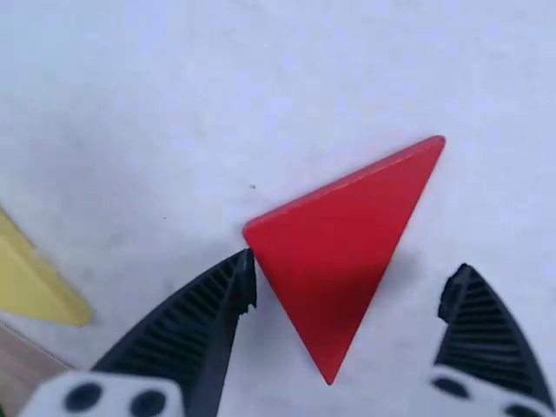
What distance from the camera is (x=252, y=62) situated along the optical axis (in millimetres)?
119

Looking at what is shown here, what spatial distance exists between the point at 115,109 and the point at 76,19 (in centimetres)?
2.8

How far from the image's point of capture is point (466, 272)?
109 millimetres

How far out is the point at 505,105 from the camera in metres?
0.116

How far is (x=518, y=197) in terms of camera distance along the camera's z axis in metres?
0.125

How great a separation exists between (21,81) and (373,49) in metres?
0.113

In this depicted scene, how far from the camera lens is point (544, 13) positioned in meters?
0.108

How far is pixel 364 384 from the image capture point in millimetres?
154

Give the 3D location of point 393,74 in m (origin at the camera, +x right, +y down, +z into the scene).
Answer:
(0.031, -0.040, 0.116)

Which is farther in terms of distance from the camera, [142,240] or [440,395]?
[142,240]

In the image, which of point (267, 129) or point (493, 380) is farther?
point (267, 129)

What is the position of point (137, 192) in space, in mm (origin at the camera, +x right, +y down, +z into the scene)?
(-51, -6, 135)

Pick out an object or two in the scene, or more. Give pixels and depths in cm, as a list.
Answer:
- red triangle [347,234]: 12.4 cm

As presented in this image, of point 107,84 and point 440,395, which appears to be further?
point 107,84

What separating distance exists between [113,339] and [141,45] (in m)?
0.111

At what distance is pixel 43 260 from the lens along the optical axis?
146 mm

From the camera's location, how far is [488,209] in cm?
12.7

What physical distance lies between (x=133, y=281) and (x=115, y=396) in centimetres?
8.1
